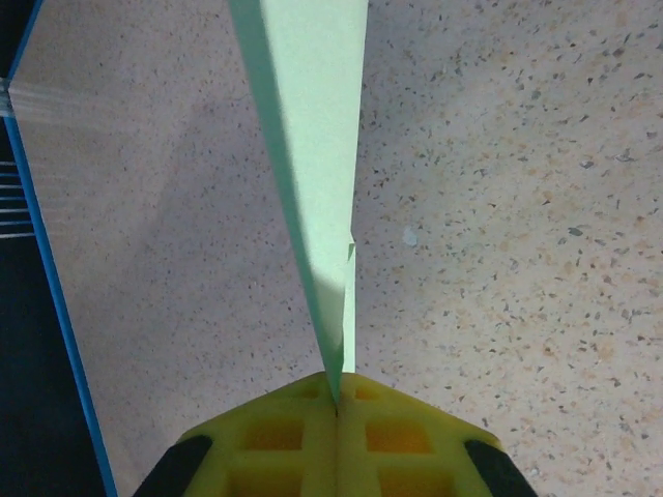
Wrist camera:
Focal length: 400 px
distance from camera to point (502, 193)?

Approx. 17.6 centimetres

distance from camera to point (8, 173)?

Approx. 56.9 centimetres

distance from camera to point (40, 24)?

Approx. 46.3 centimetres

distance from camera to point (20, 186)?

Approx. 57.1 centimetres

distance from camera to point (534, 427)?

Approx. 17.7 centimetres

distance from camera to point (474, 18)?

Approx. 17.5 centimetres

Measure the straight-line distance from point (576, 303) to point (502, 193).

Approx. 5.5 centimetres

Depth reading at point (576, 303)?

Approx. 16.3 centimetres

